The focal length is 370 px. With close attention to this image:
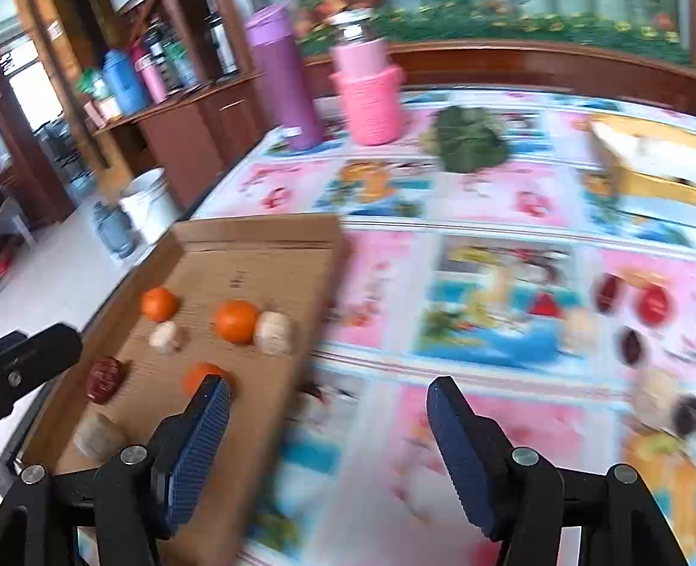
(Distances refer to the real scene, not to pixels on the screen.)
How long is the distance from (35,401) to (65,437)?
0.097 metres

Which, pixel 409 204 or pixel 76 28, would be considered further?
pixel 76 28

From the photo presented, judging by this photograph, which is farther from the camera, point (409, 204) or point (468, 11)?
point (468, 11)

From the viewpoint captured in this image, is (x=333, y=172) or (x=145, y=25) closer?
(x=333, y=172)

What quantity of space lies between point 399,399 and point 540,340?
10.6 cm

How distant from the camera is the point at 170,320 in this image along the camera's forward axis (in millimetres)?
314

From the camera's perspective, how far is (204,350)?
0.916 feet

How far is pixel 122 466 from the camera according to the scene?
0.211 ft

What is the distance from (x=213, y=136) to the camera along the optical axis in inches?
55.64

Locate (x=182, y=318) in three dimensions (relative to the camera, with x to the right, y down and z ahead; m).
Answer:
(-0.150, 0.033, 0.312)

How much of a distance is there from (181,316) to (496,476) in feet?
1.015

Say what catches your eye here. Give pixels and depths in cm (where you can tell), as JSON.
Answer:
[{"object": "oranges", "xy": [236, 321], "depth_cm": 26.1}, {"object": "yellow box", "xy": [695, 193]}]

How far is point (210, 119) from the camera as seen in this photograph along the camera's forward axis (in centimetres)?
136.2

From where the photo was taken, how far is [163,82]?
136.0cm

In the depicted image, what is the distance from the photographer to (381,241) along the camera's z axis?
335mm

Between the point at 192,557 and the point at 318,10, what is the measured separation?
149.2cm

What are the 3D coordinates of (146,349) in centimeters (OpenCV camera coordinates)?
(-18.0, 6.0, 29.4)

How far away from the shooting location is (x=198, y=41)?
126.3cm
